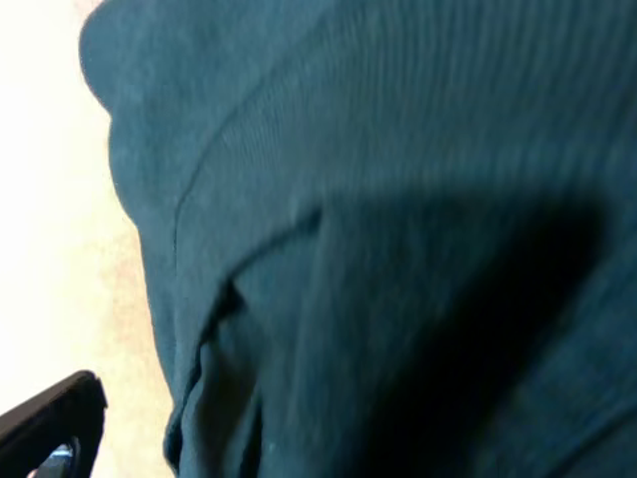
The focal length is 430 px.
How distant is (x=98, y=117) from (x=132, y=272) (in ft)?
0.321

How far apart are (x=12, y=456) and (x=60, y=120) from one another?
202mm

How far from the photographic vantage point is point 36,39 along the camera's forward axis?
0.195 metres

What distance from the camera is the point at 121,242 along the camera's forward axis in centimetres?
25.4

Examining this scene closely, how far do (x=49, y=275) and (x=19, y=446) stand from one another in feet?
0.717

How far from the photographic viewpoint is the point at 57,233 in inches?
9.34

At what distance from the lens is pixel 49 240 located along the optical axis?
23.7cm

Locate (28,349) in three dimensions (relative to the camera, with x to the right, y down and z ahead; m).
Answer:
(-0.187, 0.072, 0.260)

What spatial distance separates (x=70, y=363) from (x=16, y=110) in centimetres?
16.6

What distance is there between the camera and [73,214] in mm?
237

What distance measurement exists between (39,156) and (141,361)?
6.11 inches

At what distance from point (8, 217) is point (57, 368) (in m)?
0.111

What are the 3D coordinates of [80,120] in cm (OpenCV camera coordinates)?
(-12.7, -6.3, 21.7)

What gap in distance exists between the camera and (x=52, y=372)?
10.76 inches

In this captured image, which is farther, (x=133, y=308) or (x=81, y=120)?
(x=133, y=308)

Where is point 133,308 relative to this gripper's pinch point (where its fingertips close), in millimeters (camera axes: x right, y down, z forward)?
(-114, 12, 181)

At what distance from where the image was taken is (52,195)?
0.748 ft

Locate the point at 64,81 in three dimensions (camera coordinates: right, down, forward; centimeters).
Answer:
(-12.9, -8.0, 20.7)

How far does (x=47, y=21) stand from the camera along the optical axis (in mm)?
193

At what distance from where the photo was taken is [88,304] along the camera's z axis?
0.863 ft

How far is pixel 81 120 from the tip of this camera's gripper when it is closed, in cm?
19.6
